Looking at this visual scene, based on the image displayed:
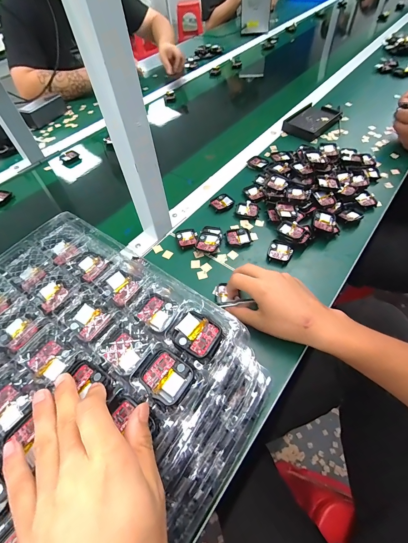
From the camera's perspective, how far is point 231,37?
1.30 metres

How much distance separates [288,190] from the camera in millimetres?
507

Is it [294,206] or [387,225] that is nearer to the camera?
[294,206]

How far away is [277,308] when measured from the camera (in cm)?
31.9

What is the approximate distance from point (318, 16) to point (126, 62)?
5.334 ft

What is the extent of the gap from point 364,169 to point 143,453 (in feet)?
2.13

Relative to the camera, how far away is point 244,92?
158.9 cm

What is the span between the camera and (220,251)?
0.46 metres

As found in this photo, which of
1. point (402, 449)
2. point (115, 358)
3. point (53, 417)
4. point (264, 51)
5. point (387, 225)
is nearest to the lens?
point (53, 417)

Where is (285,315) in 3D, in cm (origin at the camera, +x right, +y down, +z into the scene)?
(9.8, 5.3, 31.7)

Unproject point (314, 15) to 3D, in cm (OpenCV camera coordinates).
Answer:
(56.3, -130.5, 134.1)

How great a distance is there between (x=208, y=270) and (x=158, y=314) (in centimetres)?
17.9

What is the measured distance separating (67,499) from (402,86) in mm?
1227

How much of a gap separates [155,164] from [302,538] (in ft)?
1.93

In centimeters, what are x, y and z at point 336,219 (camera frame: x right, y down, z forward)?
(23.5, -9.3, 46.7)

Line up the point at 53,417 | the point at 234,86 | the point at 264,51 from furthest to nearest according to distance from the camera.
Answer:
1. the point at 234,86
2. the point at 264,51
3. the point at 53,417

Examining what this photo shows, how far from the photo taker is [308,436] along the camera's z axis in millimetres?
898

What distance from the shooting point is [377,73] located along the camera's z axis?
869 mm

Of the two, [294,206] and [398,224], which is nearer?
[294,206]

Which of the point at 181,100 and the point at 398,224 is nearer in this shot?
the point at 398,224

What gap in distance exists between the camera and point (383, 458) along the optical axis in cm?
41.5

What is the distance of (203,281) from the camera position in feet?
1.41

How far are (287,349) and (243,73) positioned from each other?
1.35 metres
